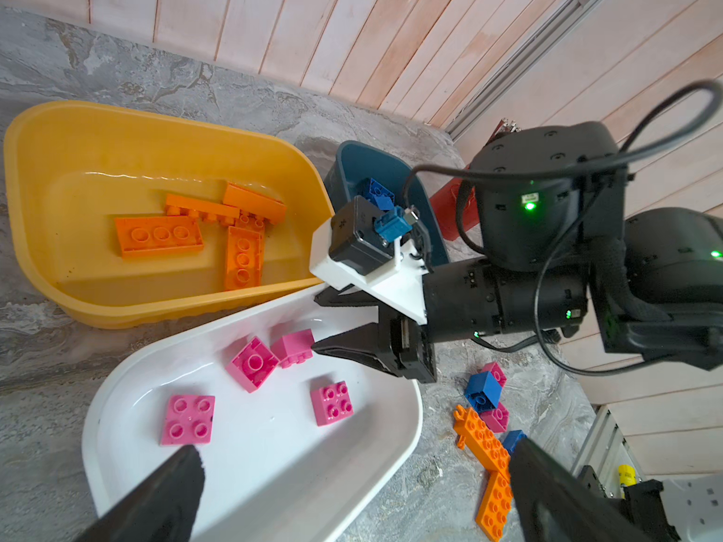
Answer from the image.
Depth-wise, the spot at pixel (330, 87) exceeds the spot at pixel (270, 485) by 34.3 cm.
Depth-wise, the spot at pixel (429, 393) exceeds the spot at pixel (230, 346) by 13.9 cm.
Depth-wise, the spot at pixel (628, 414) exceeds the spot at pixel (617, 296) by 51.5 cm.
In camera coordinates, the spot at pixel (376, 100) has a depth of 68.0 cm.
The real-world distance between the spot at pixel (429, 393) and the spot at pixel (376, 100) is approximately 56.2 cm.
